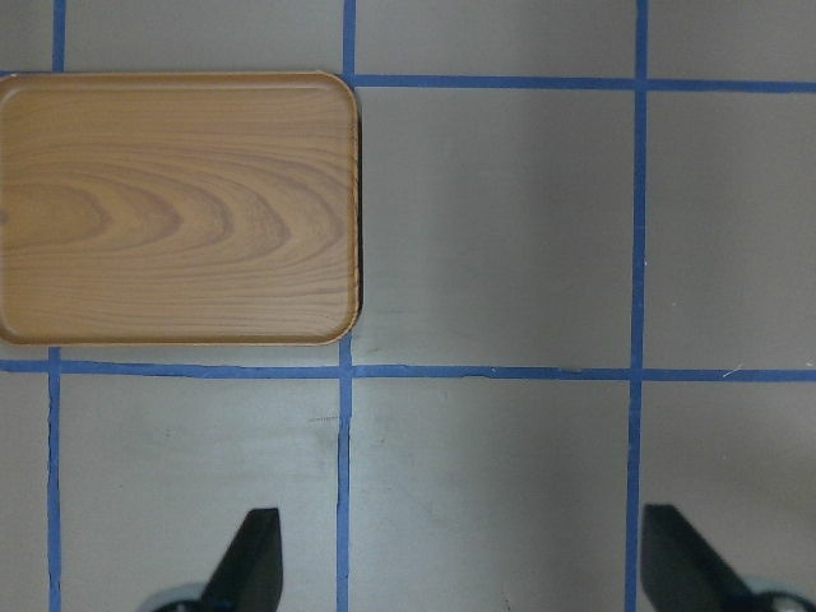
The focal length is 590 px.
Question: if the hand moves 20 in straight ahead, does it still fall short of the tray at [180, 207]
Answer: nope

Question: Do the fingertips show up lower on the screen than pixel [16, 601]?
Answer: nope

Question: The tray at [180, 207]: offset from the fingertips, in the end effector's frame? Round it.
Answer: left: 0.20 m, up: 0.11 m, forward: 0.34 m

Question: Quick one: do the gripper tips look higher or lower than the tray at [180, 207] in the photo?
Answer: lower

